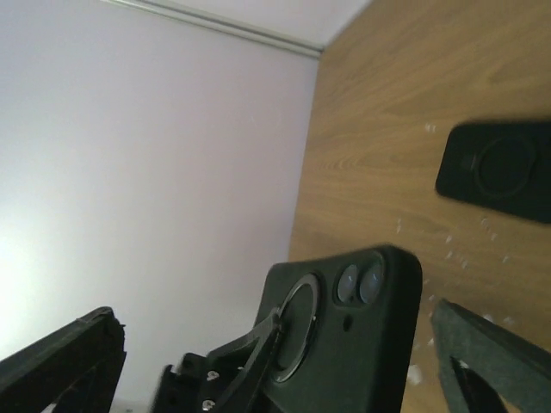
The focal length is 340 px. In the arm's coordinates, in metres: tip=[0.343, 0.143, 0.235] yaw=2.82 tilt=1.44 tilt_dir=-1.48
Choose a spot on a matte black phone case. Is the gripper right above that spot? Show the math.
Matte black phone case: at (353, 370)
Spot straight below the gripper: (384, 335)
Offset right in the picture ≈ -0.015 m
Offset up in the picture ≈ -0.007 m
Picture right, in the arm's axes = (cos(yaw), sin(yaw)) = (cos(2.82), sin(2.82)) = (-0.949, 0.316)
Picture up, in the arm's axes = (-sin(yaw), cos(yaw)) = (-0.316, -0.949)
Move = offset right × picture right + offset up × picture up = -0.015 × (-0.949, 0.316) + (-0.007) × (-0.316, -0.949) = (0.016, 0.002) m
Goal = tip + move = (0.343, 0.143) + (0.016, 0.002) = (0.359, 0.145) m
Distance to move = √(0.016² + 0.002²) = 0.016 m
Lined up (within 0.02 m)? 0.016 < 0.02, so yes
